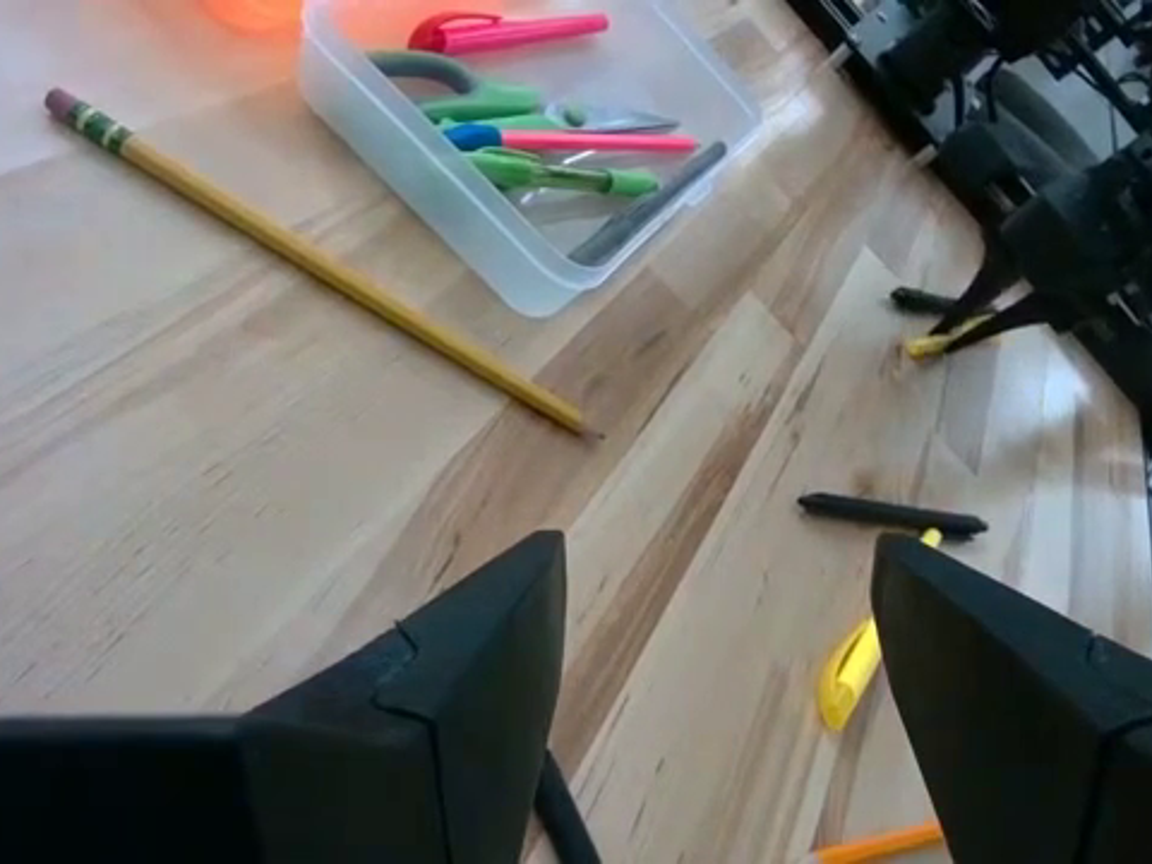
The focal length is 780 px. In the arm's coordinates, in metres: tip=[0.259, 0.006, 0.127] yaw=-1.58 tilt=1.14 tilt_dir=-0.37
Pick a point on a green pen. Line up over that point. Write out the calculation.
Green pen: at (514, 169)
Going straight down, the gripper lands at: (384, 775)
Error right in the image ≈ -0.011 m (measured in the arm's xy plane; from this camera angle, the point appears right of the landing spot)
Error up in the image ≈ 0.209 m
Image right, in the arm's axes = (cos(yaw), sin(yaw)) = (cos(-1.58), sin(-1.58)) = (-0.009, -1.000)
Image up, in the arm's axes = (-sin(yaw), cos(yaw)) = (1.000, -0.009)
Move = error right · image right + error up · image up = -0.011 · (-0.009, -1.000) + 0.209 · (1.000, -0.009) = (0.209, 0.009) m
New position = tip + move = (0.259, 0.006) + (0.209, 0.009) = (0.468, 0.015) m
Length of the move = √(0.209² + 0.009²) = 0.209 m
Lined up already (within 0.02 m)? 0.209 ≥ 0.02, so no
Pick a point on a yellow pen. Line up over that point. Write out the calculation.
Yellow pen: at (850, 670)
Going straight down, the gripper lands at: (384, 775)
Error right in the image ≈ 0.166 m
Error up in the image ≈ 0.063 m
Image right, in the arm's axes = (cos(yaw), sin(yaw)) = (cos(-1.58), sin(-1.58)) = (-0.009, -1.000)
Image up, in the arm's axes = (-sin(yaw), cos(yaw)) = (1.000, -0.009)
Move = error right · image right + error up · image up = 0.166 · (-0.009, -1.000) + 0.063 · (1.000, -0.009) = (0.062, -0.167) m
New position = tip + move = (0.259, 0.006) + (0.062, -0.167) = (0.321, -0.161) m
Length of the move = √(0.062² + (-0.167)²) = 0.178 m
Lined up already (within 0.02 m)? 0.178 ≥ 0.02, so no
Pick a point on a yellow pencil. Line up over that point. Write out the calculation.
Yellow pencil: at (75, 116)
Going straight down, the gripper lands at: (384, 775)
Error right in the image ≈ -0.130 m
Error up in the image ≈ 0.152 m
Image right, in the arm's axes = (cos(yaw), sin(yaw)) = (cos(-1.58), sin(-1.58)) = (-0.009, -1.000)
Image up, in the arm's axes = (-sin(yaw), cos(yaw)) = (1.000, -0.009)
Move = error right · image right + error up · image up = -0.130 · (-0.009, -1.000) + 0.152 · (1.000, -0.009) = (0.153, 0.129) m
New position = tip + move = (0.259, 0.006) + (0.153, 0.129) = (0.412, 0.135) m
Length of the move = √(0.153² + 0.129²) = 0.200 m
Lined up already (within 0.02 m)? 0.200 ≥ 0.02, so no
